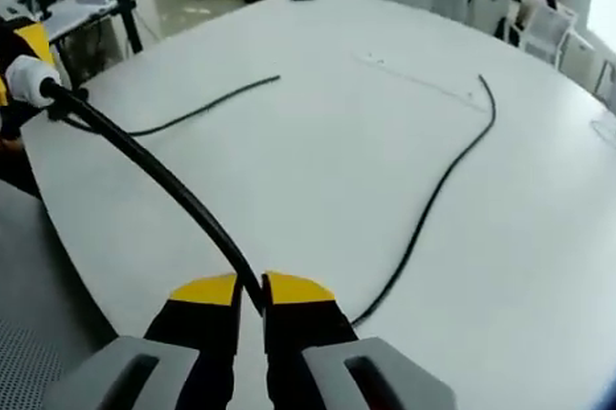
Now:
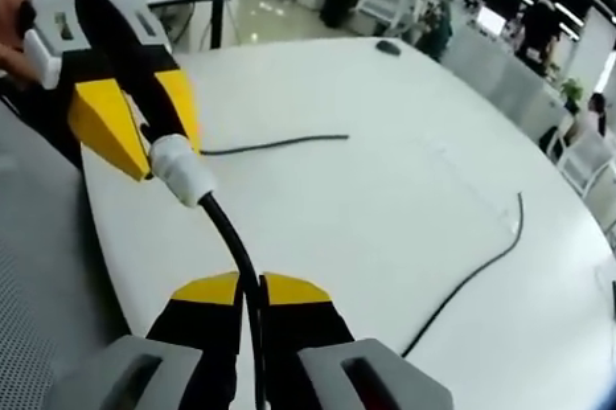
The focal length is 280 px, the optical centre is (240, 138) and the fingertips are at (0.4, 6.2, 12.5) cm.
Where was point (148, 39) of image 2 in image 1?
[11, 16]
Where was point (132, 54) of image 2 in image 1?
out of view
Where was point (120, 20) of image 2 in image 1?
out of view
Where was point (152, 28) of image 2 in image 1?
[17, 10]
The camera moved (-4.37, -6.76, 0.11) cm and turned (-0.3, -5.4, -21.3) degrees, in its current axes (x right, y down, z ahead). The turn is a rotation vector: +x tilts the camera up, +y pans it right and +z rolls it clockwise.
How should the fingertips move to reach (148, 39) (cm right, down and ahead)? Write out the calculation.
Match in image 1: (11, 16)
Lens distortion: too large to triangulate
Depth ≈ 14.3 cm
Right of the camera ≈ -5.1 cm
Down from the camera ≈ -5.5 cm
Offset = (right, down, depth) − fingertips = (-5.1, -5.5, 14.3) − (0.4, 6.2, 12.5) = (-5.5, -11.7, 1.8) cm
Between the fingers? no
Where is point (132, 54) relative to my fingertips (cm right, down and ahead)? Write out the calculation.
Match in image 1: out of view, so can't triangulate
Depth ≈ 13.4 cm
Right of the camera ≈ -5.6 cm
Down from the camera ≈ -4.3 cm
Offset = (right, down, depth) − fingertips = (-5.6, -4.3, 13.4) − (0.4, 6.2, 12.5) = (-6.0, -10.5, 0.9) cm
Between the fingers? no
